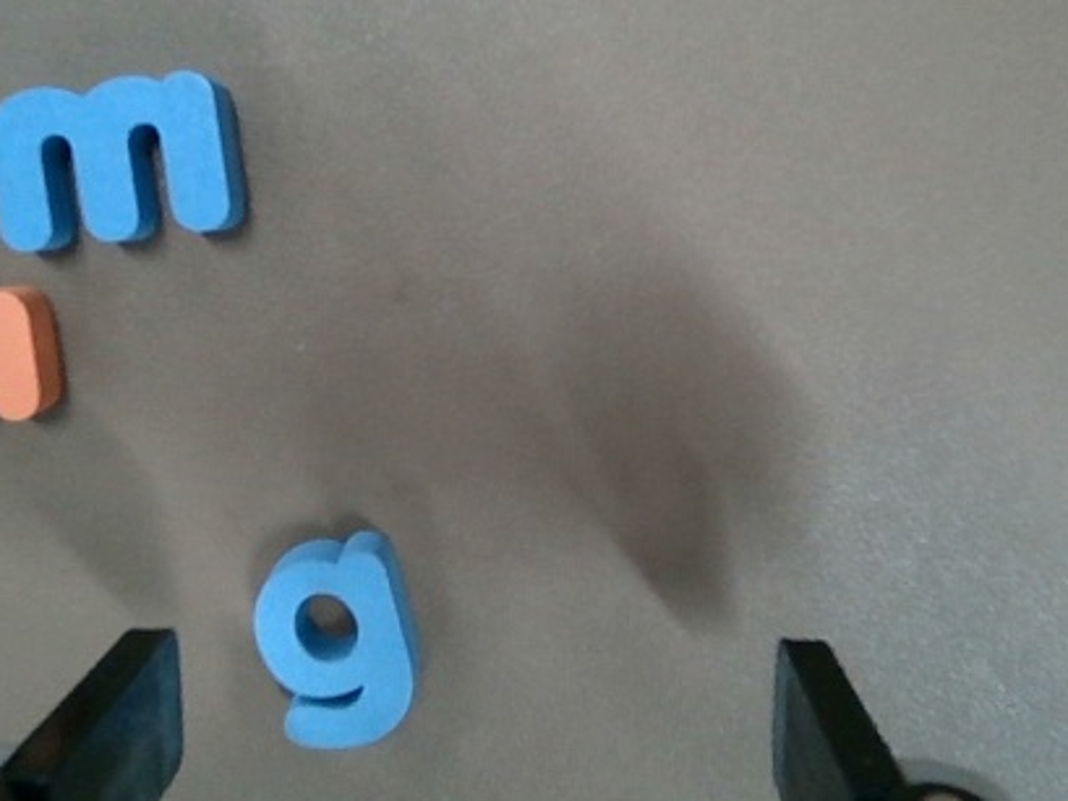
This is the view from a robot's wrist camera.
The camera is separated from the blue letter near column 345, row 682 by 16 cm.
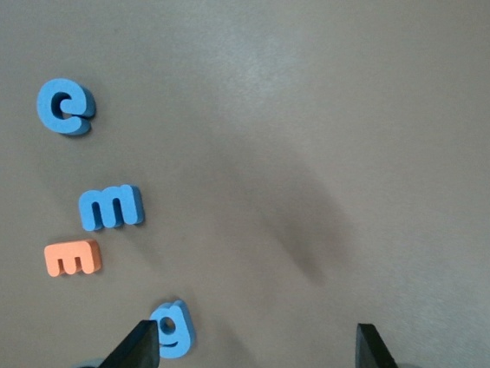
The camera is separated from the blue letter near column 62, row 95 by 20 cm.
